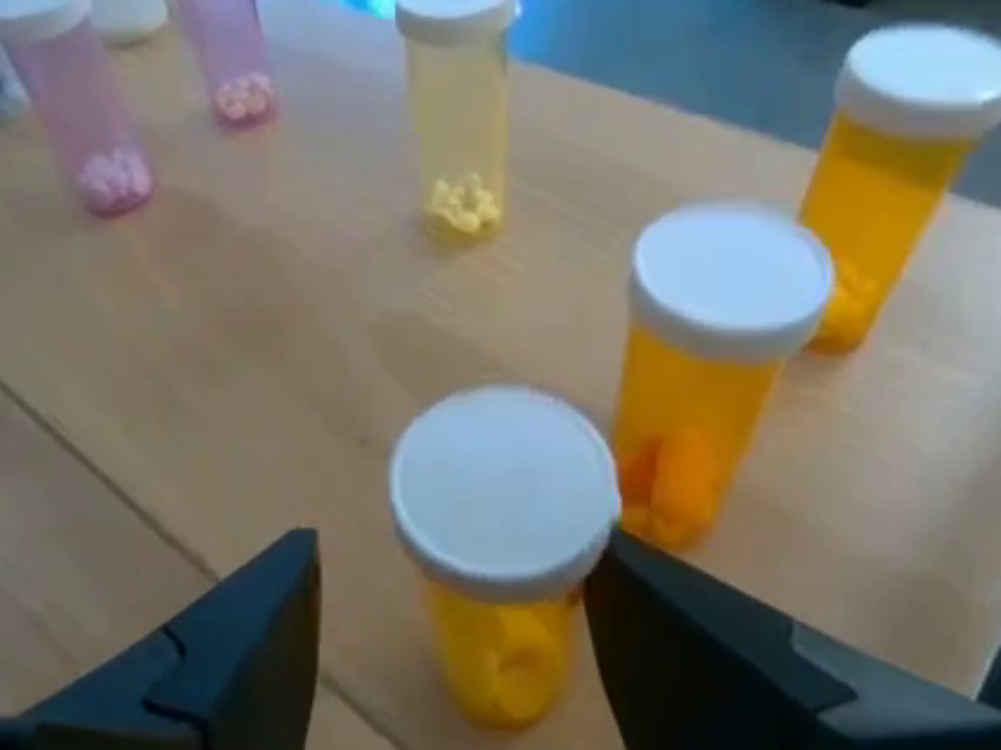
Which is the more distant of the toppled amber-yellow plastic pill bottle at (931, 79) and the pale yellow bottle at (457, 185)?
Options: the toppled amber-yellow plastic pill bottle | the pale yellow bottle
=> the pale yellow bottle
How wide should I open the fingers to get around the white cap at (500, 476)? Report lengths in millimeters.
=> 26 mm
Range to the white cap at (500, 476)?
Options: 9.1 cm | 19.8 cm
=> 9.1 cm
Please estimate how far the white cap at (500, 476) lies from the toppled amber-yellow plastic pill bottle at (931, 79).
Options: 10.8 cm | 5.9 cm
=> 10.8 cm
